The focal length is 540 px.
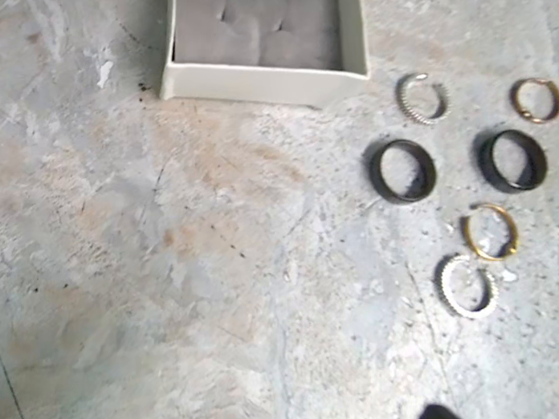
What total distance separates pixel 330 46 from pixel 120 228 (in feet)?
0.341

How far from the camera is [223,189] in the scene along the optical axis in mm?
209

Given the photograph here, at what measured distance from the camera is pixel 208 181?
0.209m

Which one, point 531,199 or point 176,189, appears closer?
point 176,189

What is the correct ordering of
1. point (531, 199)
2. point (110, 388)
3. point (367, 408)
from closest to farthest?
point (110, 388) → point (367, 408) → point (531, 199)

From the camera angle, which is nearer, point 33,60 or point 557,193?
point 33,60

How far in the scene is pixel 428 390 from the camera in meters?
0.219

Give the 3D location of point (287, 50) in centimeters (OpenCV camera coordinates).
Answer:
(0.2, -5.7, 20.7)

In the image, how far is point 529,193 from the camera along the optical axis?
24.4 centimetres

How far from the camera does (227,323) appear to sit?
202 millimetres

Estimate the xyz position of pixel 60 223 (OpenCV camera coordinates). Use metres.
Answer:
(-0.081, 0.005, 0.190)

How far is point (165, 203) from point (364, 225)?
76 mm

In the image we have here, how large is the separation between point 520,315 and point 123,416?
0.148m

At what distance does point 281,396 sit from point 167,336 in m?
0.043

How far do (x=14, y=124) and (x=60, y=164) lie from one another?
2.4 cm

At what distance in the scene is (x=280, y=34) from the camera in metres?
0.207

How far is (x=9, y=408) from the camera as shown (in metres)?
0.177

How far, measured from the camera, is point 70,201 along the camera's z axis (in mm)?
192

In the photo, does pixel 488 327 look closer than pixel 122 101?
No

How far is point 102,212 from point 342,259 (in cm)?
9.1

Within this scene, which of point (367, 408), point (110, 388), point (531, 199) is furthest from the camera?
point (531, 199)

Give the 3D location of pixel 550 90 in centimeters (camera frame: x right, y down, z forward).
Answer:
(10.9, -5.0, 25.6)

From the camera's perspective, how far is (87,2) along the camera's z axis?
0.207 m
